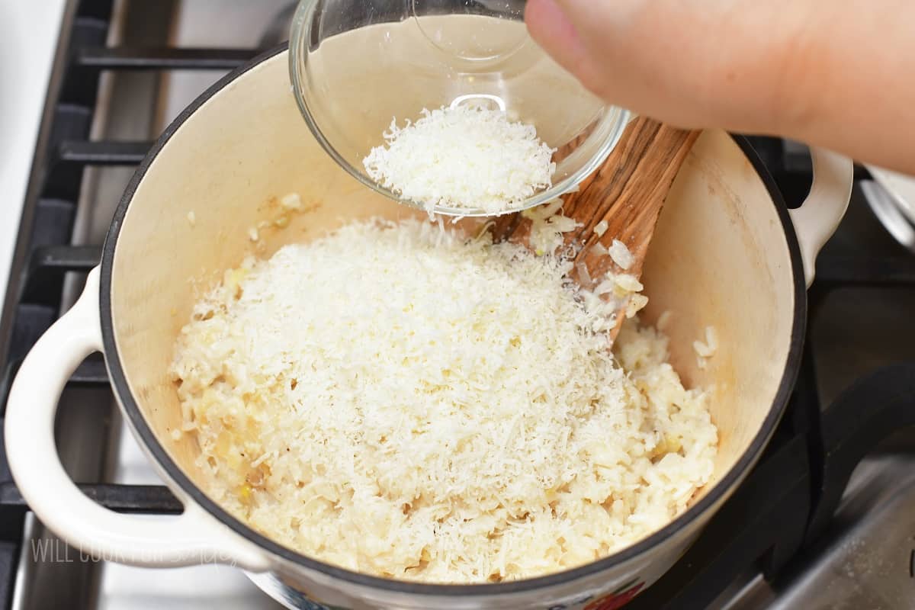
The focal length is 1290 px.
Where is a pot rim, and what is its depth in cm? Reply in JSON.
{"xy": [424, 586], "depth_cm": 36.0}
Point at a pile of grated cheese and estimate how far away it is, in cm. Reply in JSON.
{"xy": [435, 407], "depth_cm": 45.2}
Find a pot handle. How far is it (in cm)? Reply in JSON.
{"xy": [822, 205], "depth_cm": 42.6}
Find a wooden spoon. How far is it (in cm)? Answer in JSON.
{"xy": [617, 203], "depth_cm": 47.5}
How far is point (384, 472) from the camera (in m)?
0.448
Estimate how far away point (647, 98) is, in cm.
37.3
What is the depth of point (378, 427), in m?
0.451
